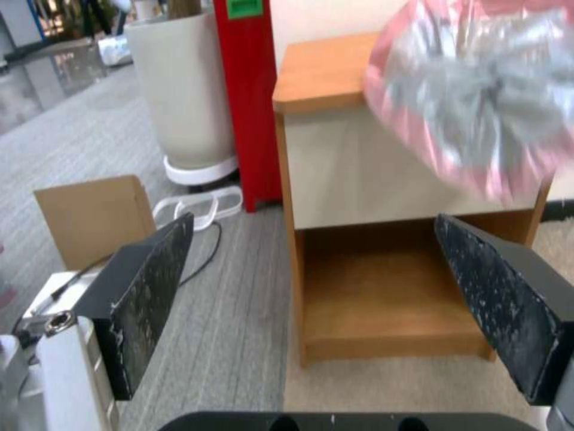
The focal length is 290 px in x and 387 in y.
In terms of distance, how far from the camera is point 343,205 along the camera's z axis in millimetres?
455

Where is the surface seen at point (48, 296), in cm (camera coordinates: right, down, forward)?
(-65.7, 16.6, 79.1)

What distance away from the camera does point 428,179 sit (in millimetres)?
428

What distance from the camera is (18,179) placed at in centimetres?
150.1

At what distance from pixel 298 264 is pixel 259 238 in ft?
1.405

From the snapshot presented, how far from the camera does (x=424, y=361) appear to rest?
0.599 m

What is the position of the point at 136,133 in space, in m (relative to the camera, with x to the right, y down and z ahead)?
(-0.913, -0.372, 1.748)

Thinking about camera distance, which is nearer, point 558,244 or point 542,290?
point 542,290

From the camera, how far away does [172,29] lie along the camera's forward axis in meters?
0.883

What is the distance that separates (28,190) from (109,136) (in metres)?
0.495

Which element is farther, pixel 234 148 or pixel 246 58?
pixel 234 148

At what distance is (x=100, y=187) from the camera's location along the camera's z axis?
0.826 metres

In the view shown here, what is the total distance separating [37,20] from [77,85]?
3.125 metres

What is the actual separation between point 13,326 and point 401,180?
1.037 meters

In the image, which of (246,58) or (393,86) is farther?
(246,58)

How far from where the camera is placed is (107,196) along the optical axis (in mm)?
835

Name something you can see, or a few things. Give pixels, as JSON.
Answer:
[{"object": "bag", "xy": [478, 90]}]

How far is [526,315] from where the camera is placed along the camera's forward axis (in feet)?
0.257
